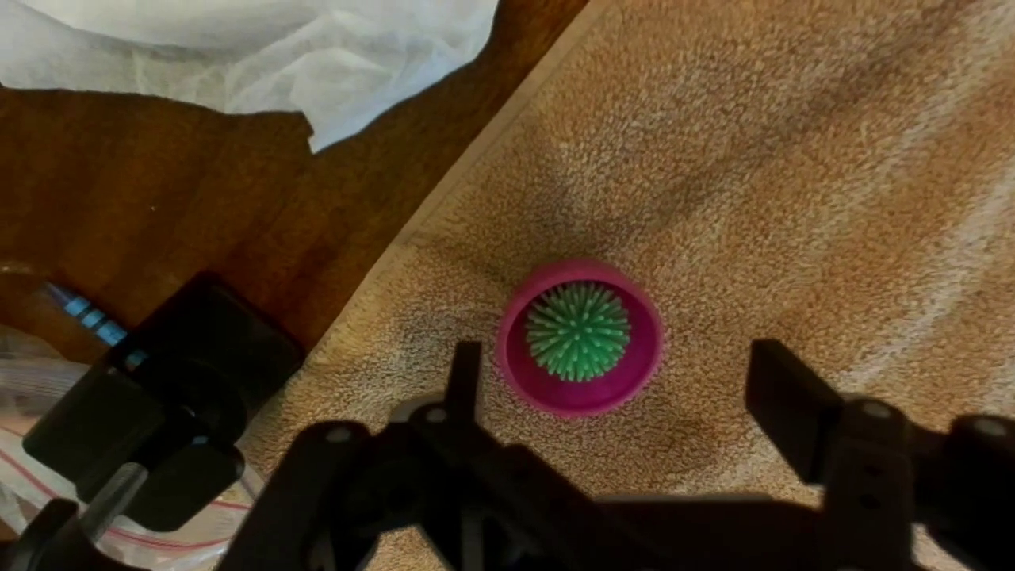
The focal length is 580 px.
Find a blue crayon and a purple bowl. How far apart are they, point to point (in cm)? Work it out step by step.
Blue crayon: at (93, 319), depth ≈ 23.2 cm
Purple bowl: at (580, 397), depth ≈ 21.7 cm
Gap across the image ≈ 19.4 cm
Depth gap = 23.2 - 21.7 = 1.5 cm
Distance = √(gap across the image² + depth gap²) = √(19.4² + 1.5²) = 19.5 cm
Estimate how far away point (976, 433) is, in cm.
11.0
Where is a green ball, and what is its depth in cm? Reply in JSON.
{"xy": [577, 331], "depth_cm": 20.4}
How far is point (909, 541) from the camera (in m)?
0.08
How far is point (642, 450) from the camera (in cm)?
26.9
